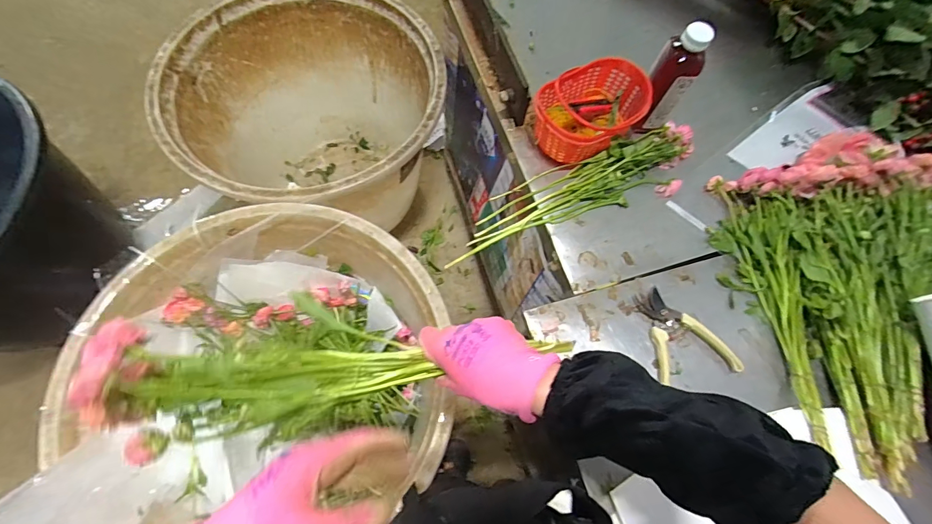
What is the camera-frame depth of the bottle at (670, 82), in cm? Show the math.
Opposite edges: (704, 20), (638, 130)
Physical size parallel to the image plane ≈ 21.7 cm
Size in the image = √((704 − 638)² + (130 − 20)²) = 128 px
Focal length ≈ 420 px
Distance from the camera = focal length × physical size ÷ size in the image = 420 × 21.7 ÷ 128 = 71.2 cm
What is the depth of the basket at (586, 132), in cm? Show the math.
Opposite edges: (535, 143), (647, 74)
Physical size parallel to the image plane ≈ 23.2 cm
Size in the image = √((647 − 535)² + (143 − 74)²) = 132 px
Distance from the camera = focal length × physical size ÷ size in the image = 420 × 23.2 ÷ 132 = 73.8 cm
